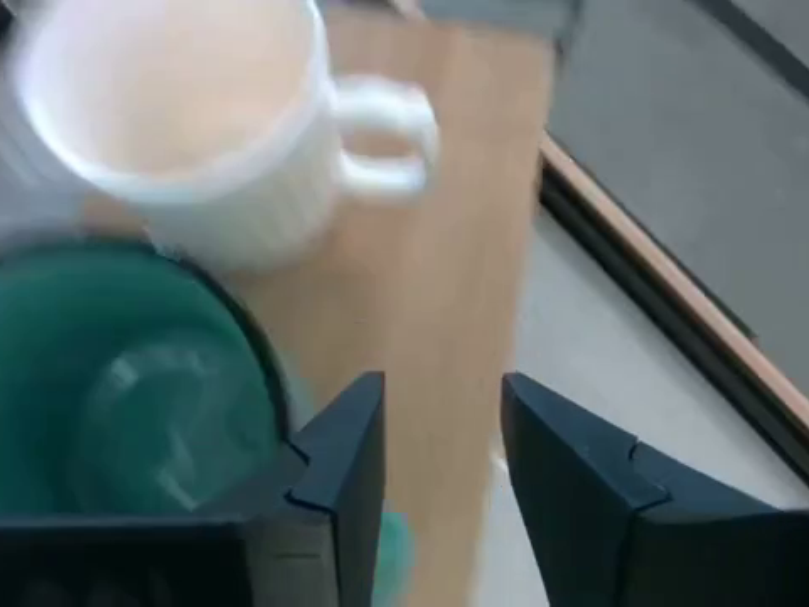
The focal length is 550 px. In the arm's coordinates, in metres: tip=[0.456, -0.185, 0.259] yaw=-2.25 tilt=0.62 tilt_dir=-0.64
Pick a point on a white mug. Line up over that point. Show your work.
White mug: at (233, 201)
Spot straight below the gripper: (440, 423)
Offset right in the picture ≈ -0.061 m
Offset up in the picture ≈ 0.058 m
Picture right, in the arm's axes = (cos(yaw), sin(yaw)) = (cos(-2.25), sin(-2.25)) = (-0.628, -0.778)
Picture up, in the arm's axes = (-sin(yaw), cos(yaw)) = (0.778, -0.628)
Move = offset right × picture right + offset up × picture up = -0.061 × (-0.628, -0.778) + 0.058 × (0.778, -0.628) = (0.083, 0.011) m
New position = tip + move = (0.456, -0.185) + (0.083, 0.011) = (0.539, -0.174) m
Length of the move = √(0.083² + 0.011²) = 0.084 m
Lined up before the move (within 0.02 m)? 0.084 ≥ 0.02, so no
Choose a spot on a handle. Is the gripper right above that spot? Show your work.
Handle: at (380, 103)
Spot straight below the gripper: (440, 423)
Offset right in the picture ≈ -0.019 m
Offset up in the picture ≈ 0.087 m
Picture right, in the arm's axes = (cos(yaw), sin(yaw)) = (cos(-2.25), sin(-2.25)) = (-0.628, -0.778)
Picture up, in the arm's axes = (-sin(yaw), cos(yaw)) = (0.778, -0.628)
Move = offset right × picture right + offset up × picture up = -0.019 × (-0.628, -0.778) + 0.087 × (0.778, -0.628) = (0.080, -0.040) m
New position = tip + move = (0.456, -0.185) + (0.080, -0.040) = (0.536, -0.225) m
Length of the move = √(0.080² + (-0.040)²) = 0.089 m
Lined up (within 0.02 m)? 0.089 ≥ 0.02, so no
